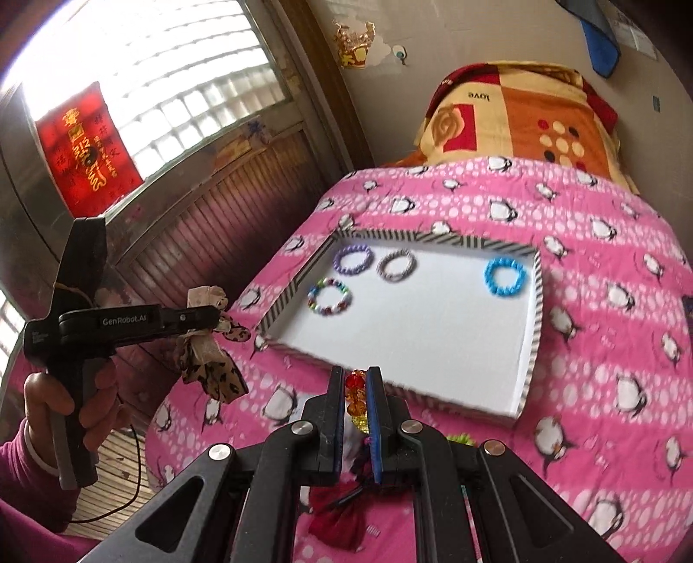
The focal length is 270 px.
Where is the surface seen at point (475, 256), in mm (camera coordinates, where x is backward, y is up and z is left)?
(-342, 72, -178)

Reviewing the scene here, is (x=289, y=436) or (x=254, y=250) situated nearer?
(x=289, y=436)

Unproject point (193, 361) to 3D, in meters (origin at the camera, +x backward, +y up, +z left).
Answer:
(-0.192, -0.045, 0.129)

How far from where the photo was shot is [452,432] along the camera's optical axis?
21.7 cm

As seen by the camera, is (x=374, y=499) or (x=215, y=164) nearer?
(x=374, y=499)

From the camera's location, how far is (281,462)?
0.061 metres

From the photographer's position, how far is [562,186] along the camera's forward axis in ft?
1.118

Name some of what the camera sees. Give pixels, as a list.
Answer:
- quilt (607,347)
- window (142,87)

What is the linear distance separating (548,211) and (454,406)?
37.4cm

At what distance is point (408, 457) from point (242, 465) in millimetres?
47

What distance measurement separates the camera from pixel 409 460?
67 millimetres

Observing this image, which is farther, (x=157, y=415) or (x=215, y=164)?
(x=215, y=164)

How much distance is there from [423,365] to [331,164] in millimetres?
751

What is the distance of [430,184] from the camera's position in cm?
49.3

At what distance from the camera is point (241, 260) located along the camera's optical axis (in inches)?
24.01

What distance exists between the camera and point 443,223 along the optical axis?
421 mm

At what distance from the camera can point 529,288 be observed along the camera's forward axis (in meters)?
0.282

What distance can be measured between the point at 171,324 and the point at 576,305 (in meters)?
0.427
